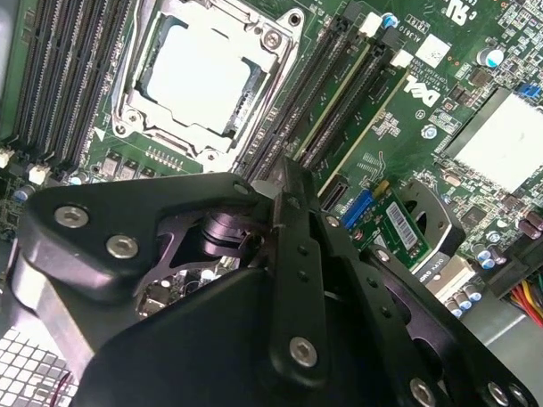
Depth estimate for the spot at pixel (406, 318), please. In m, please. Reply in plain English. The camera sees the spot at pixel (406, 318) at a depth of 0.110 metres.
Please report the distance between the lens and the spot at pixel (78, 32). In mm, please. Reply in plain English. Measured from the camera, the spot at pixel (78, 32) is 168 millimetres away.
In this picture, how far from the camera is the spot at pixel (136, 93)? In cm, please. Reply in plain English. Measured from the camera, the spot at pixel (136, 93) is 17.8 centimetres away.
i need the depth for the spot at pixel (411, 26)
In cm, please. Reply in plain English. The spot at pixel (411, 26) sits 16.7 centimetres from the camera.
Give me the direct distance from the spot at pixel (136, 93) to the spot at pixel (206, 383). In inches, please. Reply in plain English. The spot at pixel (206, 383) lies at a distance from the spot at pixel (136, 93) of about 6.2 inches.
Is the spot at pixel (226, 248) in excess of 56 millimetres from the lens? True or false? true
